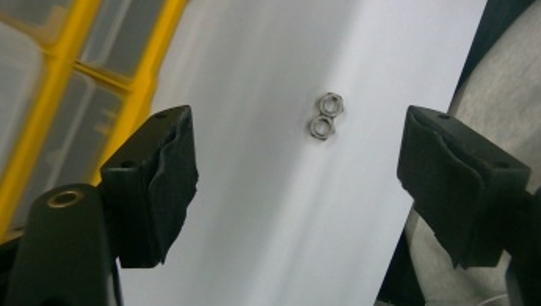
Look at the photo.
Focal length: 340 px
Question: For this image, determine the depth of the grey sleeve at pixel (540, 72).
[A] 189 millimeters
[B] 312 millimeters
Answer: B

Question: For this image, determine the depth of the nuts at pixel (325, 116).
[A] 194 millimeters
[B] 300 millimeters
[C] 462 millimeters
Answer: B

Question: For this image, determine the depth of the spot at (137, 292).
[A] 485 millimeters
[B] 746 millimeters
[C] 315 millimeters
[D] 205 millimeters
Answer: C

Question: For this image, determine the depth of the spot at (265, 207).
[A] 310 millimeters
[B] 661 millimeters
[C] 1411 millimeters
[D] 3008 millimeters
Answer: A

Question: For this image, determine the depth of the spot at (341, 127).
[A] 308 millimeters
[B] 213 millimeters
Answer: A

Question: For this image, determine the depth of the spot at (242, 203).
[A] 623 millimeters
[B] 312 millimeters
Answer: B

Question: The spot at (474, 96) — depth?
[A] 163 millimeters
[B] 339 millimeters
Answer: B

Question: Could you check which is nearer to the camera, the spot at (101, 256) or the spot at (417, 275)?
[A] the spot at (101, 256)
[B] the spot at (417, 275)
Answer: A

